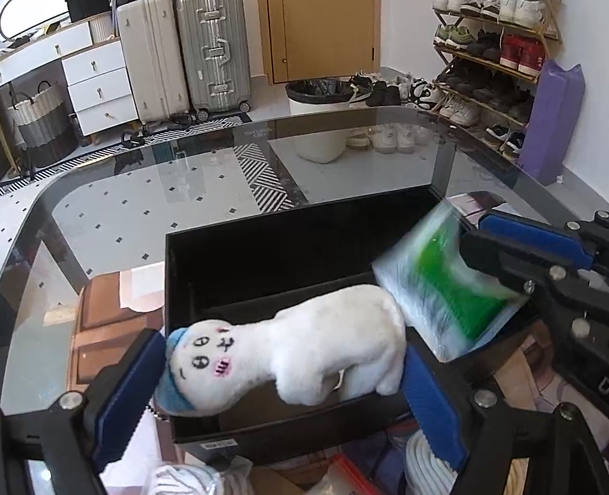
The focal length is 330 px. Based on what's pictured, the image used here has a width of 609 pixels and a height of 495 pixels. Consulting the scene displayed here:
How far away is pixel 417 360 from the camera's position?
0.308ft

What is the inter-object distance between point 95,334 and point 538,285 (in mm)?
271

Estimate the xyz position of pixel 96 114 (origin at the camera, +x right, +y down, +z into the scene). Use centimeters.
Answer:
(-111.6, -72.9, 141.2)

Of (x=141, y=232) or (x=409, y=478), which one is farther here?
(x=141, y=232)

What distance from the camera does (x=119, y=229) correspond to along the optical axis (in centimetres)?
30.6

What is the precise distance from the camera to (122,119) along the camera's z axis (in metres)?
1.507

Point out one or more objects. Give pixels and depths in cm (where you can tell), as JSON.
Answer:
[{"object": "green-and-white packet", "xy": [443, 283], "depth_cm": 15.2}, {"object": "white plush toy", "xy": [309, 347], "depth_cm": 9.8}, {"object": "glass table", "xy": [155, 203]}, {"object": "black box", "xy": [299, 235], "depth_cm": 20.2}]

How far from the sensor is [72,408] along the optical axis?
0.060 m

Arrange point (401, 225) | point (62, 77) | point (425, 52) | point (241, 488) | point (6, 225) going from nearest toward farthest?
1. point (241, 488)
2. point (401, 225)
3. point (6, 225)
4. point (62, 77)
5. point (425, 52)

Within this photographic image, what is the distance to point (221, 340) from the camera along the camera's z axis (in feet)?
0.345

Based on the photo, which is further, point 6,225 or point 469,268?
point 6,225

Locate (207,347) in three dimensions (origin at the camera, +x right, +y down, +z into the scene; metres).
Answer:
(-0.032, 0.034, 0.104)

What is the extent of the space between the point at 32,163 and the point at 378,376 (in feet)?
7.002

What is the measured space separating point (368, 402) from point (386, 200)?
131 millimetres

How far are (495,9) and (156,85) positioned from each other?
1.703m

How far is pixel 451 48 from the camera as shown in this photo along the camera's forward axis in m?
1.319

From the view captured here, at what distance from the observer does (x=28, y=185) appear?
1.296 meters

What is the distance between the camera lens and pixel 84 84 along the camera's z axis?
1.277 metres
